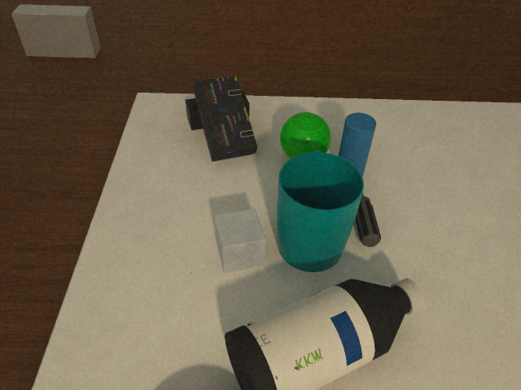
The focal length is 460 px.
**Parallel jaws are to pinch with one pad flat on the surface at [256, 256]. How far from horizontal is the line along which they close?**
around 0 deg

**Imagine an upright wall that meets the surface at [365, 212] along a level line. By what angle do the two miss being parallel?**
around 83 deg

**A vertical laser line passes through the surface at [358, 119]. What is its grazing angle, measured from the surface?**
around 90 deg

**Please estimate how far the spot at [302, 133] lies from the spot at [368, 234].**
around 14.6 centimetres

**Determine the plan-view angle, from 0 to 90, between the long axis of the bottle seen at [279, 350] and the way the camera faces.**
around 62 deg

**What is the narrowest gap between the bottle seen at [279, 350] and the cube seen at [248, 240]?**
around 7.3 centimetres

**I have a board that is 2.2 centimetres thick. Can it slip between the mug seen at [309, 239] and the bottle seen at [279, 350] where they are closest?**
yes

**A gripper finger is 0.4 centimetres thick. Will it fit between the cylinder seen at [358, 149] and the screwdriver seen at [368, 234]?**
yes

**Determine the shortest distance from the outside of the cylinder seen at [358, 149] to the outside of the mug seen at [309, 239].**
around 5.0 centimetres

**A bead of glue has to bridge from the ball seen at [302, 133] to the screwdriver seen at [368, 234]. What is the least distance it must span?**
around 4.9 centimetres

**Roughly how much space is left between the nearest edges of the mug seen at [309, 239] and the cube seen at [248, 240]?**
around 1.7 centimetres

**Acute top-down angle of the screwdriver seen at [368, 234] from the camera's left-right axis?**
around 88 deg

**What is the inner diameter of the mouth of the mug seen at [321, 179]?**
around 7.7 centimetres

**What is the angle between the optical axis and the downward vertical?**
around 45 deg

